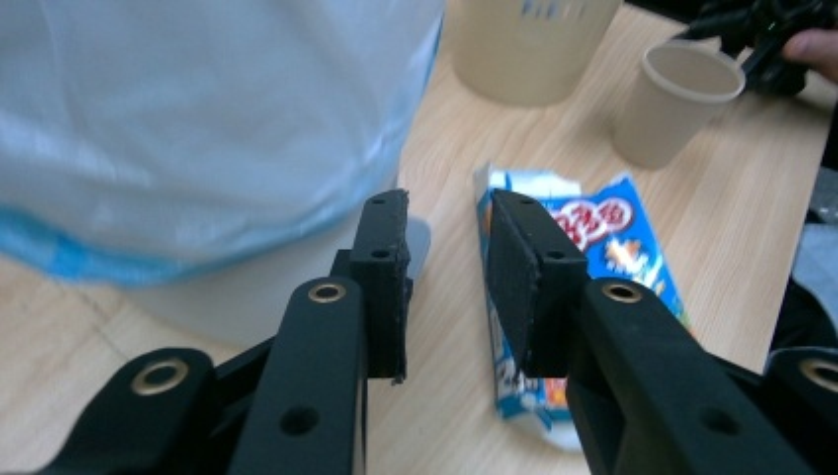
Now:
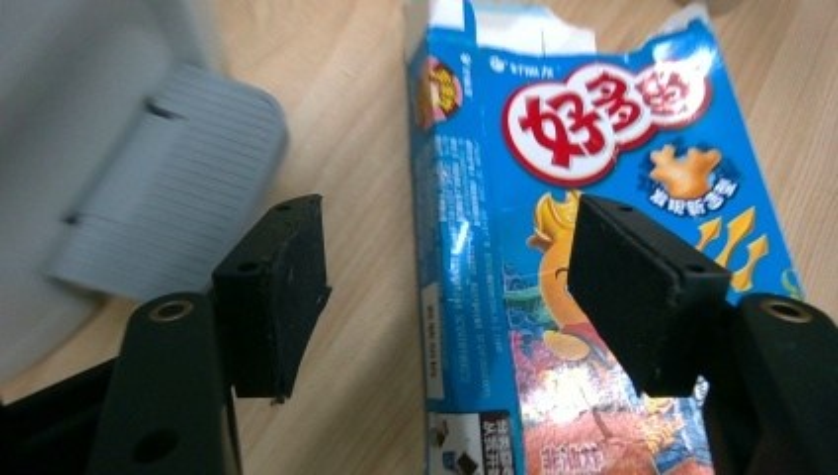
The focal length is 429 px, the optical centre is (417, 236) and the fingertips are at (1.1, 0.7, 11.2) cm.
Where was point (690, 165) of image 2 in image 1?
[626, 248]
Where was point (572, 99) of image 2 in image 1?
[563, 219]
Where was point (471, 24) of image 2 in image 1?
[509, 184]
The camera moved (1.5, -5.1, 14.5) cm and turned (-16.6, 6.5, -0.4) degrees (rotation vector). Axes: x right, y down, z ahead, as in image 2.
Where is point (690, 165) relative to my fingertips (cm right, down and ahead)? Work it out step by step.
Match in image 1: (626, 248)
Lens distortion: small
Without the rotation = (626, 248) rotated by (16.6, -6.5, 0.4) degrees = (575, 125)
Disparity in x = 575 - 690 = -115 px
Pixels from centre = 575 - 417 = 158 px
Depth = (focal length · move right - pixels from centre · move ahead) / disparity = (429 · 1.5 - 158 · 14.5) / (-115) = (643.5 - 2291) / (-115) = -1647.5 / (-115) = 14.3 cm
Right of the camera = (x - centre x) · depth / focal length = (690 - 417) · 14.3 / 429 = 9.1 cm
Down from the camera = (y - centre y) · depth / focal length = (165 - 236) · 14.3 / 429 = -2.4 cm
Offset = (right, down, depth) - fingertips = (9.1, -2.4, 14.3) - (1.1, 0.7, 11.2) = (8.0, -3.1, 3.1) cm
Between the fingers? no
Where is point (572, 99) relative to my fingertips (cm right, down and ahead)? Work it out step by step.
Match in image 1: (563, 219)
Lens distortion: small
Without the rotation = (563, 219) rotated by (16.6, -6.5, 0.4) degrees = (517, 93)
Disparity in x = 517 - 572 = -55 px
Pixels from centre = 517 - 417 = 100 px
Depth = (focal length · move right - pixels from centre · move ahead) / disparity = (429 · 1.5 - 100 · 14.5) / (-55) = (643.5 - 1450) / (-55) = -806.5 / (-55) = 14.7 cm
Right of the camera = (x - centre x) · depth / focal length = (572 - 417) · 14.7 / 429 = 5.3 cm
Down from the camera = (y - centre y) · depth / focal length = (99 - 236) · 14.7 / 429 = -4.7 cm
Offset = (right, down, depth) - fingertips = (5.3, -4.7, 14.7) - (1.1, 0.7, 11.2) = (4.2, -5.4, 3.5) cm
Between the fingers? no
